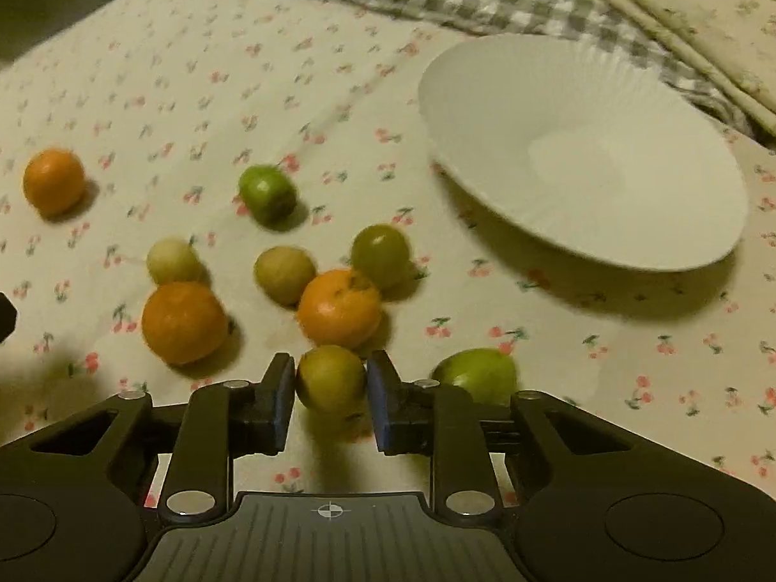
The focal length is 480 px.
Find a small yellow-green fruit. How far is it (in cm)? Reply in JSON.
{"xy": [329, 379], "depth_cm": 13.3}
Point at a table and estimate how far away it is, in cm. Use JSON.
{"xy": [204, 114], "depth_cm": 31.1}
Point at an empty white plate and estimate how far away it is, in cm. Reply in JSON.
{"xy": [670, 229], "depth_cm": 20.7}
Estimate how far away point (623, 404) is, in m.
0.171
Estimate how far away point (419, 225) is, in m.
0.240
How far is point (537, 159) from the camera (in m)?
0.267
